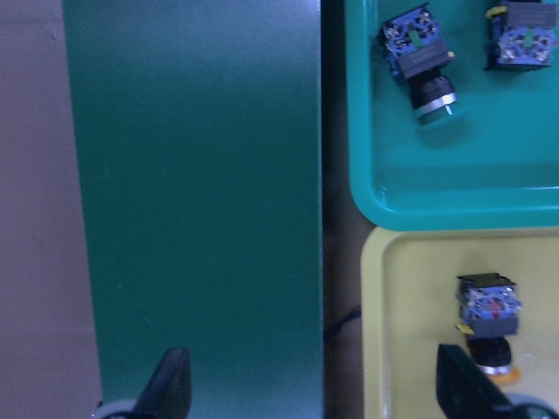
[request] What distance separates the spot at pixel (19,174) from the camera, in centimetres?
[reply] 32.3 centimetres, roughly.
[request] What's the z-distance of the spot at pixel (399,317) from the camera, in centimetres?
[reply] It's roughly 32.4 centimetres from the lens.
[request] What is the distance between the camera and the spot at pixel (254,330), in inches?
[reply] The spot at pixel (254,330) sits about 10.2 inches away.
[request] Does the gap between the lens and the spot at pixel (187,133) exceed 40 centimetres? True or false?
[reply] false
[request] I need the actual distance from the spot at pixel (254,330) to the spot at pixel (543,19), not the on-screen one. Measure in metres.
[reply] Close to 0.270 metres.
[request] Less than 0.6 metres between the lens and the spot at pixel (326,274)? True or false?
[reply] true
